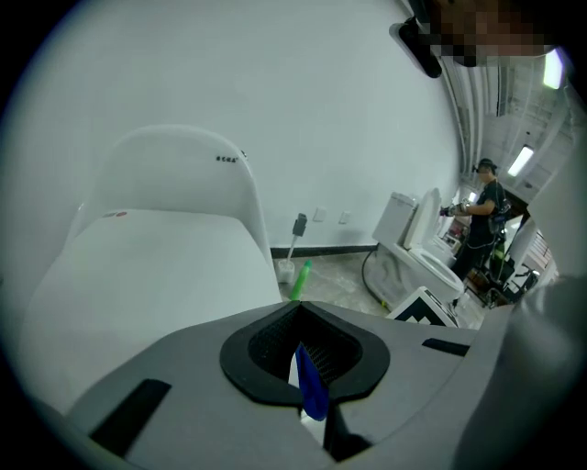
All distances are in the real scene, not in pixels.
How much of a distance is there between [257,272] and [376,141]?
1.09 metres

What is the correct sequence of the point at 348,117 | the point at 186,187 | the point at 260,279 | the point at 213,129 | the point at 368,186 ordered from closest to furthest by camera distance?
the point at 260,279 → the point at 186,187 → the point at 213,129 → the point at 348,117 → the point at 368,186

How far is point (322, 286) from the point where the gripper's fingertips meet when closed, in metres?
0.79

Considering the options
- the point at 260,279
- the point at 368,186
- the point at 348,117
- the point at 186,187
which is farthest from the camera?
the point at 368,186

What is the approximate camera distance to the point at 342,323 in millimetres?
72

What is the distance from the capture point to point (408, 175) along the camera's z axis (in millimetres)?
1099

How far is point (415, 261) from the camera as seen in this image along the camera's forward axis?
0.63 meters

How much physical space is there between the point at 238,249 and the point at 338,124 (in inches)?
32.09

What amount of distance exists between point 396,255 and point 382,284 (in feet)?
0.94

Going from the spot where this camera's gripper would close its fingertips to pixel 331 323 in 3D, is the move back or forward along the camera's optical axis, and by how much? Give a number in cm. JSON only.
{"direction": "back", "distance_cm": 3.8}

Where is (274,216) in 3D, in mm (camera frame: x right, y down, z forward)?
(-121, -106, 766)

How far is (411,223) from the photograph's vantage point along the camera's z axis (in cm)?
67.4

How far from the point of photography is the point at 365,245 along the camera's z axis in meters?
1.37

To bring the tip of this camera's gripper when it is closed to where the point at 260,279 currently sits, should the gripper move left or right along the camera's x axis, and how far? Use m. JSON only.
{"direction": "left", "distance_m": 0.061}

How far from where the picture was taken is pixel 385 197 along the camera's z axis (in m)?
1.11

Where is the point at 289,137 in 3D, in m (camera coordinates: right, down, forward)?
(-0.033, -0.460, 0.572)

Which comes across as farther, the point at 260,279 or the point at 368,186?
the point at 368,186

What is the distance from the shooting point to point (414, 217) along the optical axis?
65.5 cm

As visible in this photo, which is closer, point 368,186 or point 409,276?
point 409,276

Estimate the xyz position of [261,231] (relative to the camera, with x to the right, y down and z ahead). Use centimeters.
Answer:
(-7.2, -0.7, 28.3)

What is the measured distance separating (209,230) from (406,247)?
936 millimetres

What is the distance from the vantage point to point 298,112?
0.52 meters

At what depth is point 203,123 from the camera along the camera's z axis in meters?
0.39

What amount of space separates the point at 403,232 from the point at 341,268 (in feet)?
1.73

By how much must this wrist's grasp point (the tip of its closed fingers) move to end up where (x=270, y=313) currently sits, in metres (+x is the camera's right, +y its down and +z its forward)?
(-0.026, 0.000, -0.023)

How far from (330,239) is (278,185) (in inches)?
24.02

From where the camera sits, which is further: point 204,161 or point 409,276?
point 409,276
